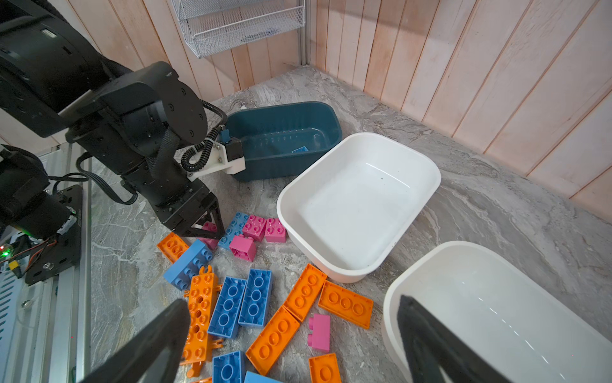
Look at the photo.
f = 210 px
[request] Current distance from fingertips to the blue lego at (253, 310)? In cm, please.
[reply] 21.1
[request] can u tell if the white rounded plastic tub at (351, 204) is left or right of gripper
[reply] right
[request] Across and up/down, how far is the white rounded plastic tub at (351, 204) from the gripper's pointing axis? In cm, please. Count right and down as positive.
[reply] (11.0, 10.7)
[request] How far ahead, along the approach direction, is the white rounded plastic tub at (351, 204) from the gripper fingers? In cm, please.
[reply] 26.2
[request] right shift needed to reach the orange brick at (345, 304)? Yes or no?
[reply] Yes.
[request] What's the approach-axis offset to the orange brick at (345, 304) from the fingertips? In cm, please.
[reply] 12.0
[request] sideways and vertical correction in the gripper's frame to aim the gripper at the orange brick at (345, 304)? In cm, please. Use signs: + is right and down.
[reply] (7.2, 16.2)
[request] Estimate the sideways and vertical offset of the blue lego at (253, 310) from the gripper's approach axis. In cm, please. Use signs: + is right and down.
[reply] (-4.6, 16.8)
